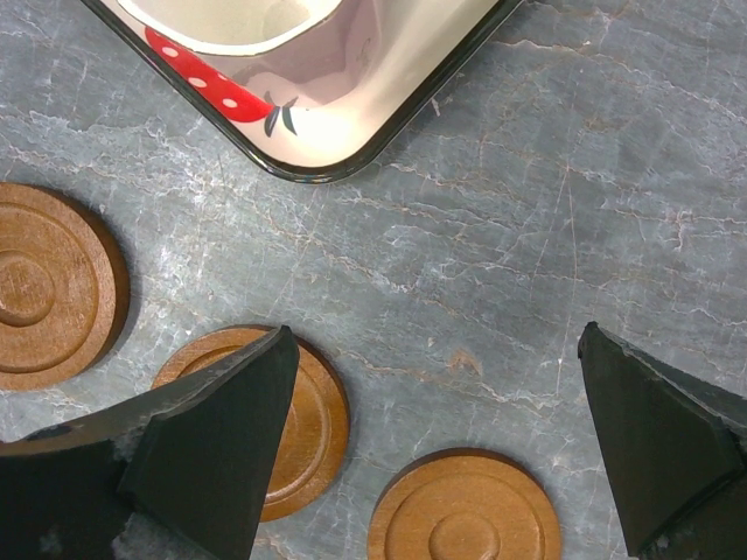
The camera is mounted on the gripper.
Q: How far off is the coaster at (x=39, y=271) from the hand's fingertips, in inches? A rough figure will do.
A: roughly 10in
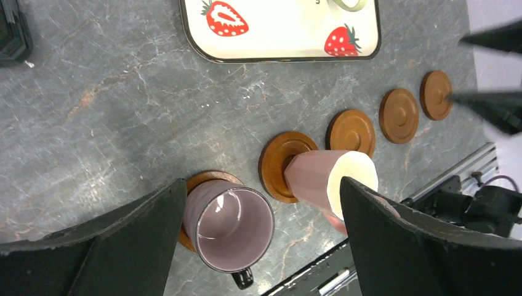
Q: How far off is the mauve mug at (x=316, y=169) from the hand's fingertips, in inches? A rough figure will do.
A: roughly 7in
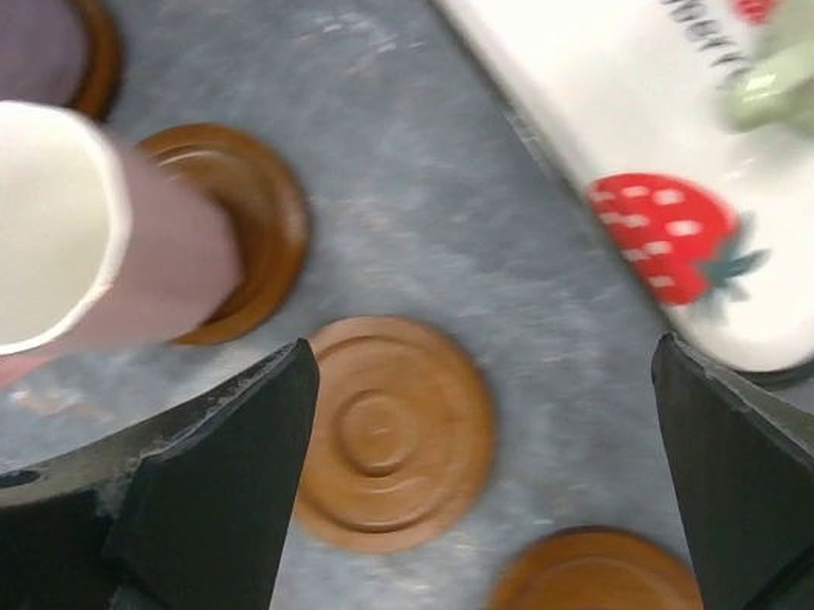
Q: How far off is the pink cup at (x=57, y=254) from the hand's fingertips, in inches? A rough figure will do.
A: roughly 8in
